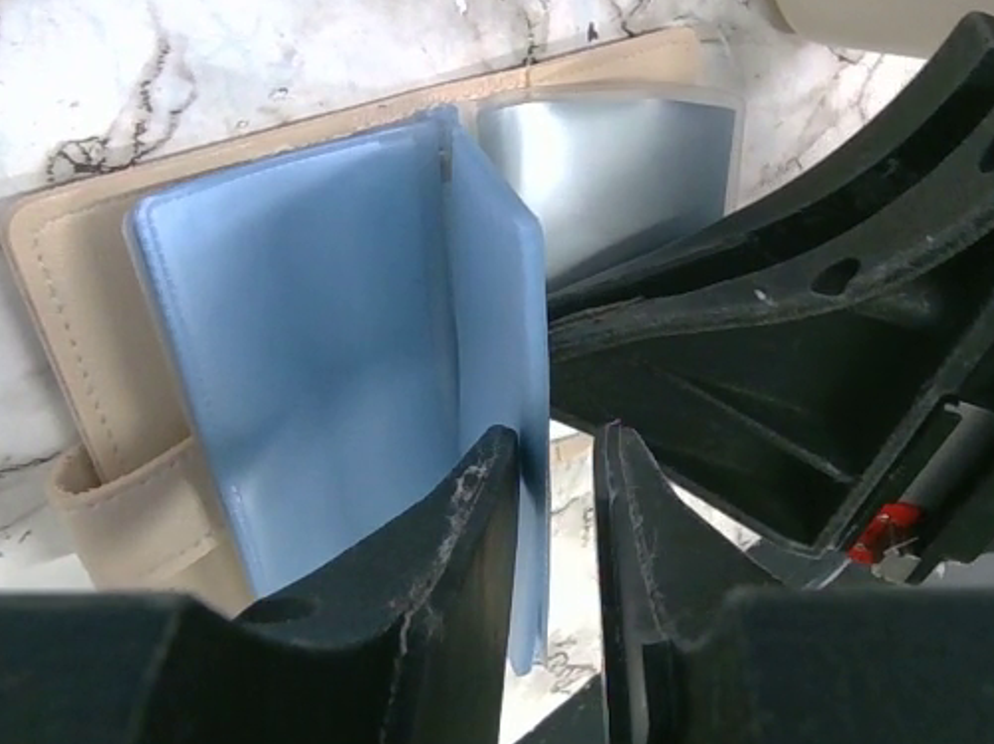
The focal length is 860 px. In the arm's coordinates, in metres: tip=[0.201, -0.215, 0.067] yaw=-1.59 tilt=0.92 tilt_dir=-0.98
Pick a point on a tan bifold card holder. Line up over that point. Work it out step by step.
Tan bifold card holder: at (129, 493)
Where the gripper would land: (418, 375)
Error right in the picture ≈ -0.055 m
Error up in the picture ≈ -0.005 m
Picture right, in the arm's axes = (cos(yaw), sin(yaw)) = (cos(-1.59), sin(-1.59)) = (-0.019, -1.000)
Picture up, in the arm's axes = (-sin(yaw), cos(yaw)) = (1.000, -0.019)
Move = error right * picture right + error up * picture up = -0.055 * (-0.019, -1.000) + (-0.005) * (1.000, -0.019) = (-0.004, 0.055) m
Target = tip + move = (0.201, -0.215) + (-0.004, 0.055) = (0.197, -0.160) m
Distance to move = sqrt((-0.004)^2 + 0.055^2) = 0.055 m
Lined up already (within 0.02 m)? 0.055 >= 0.02, so no
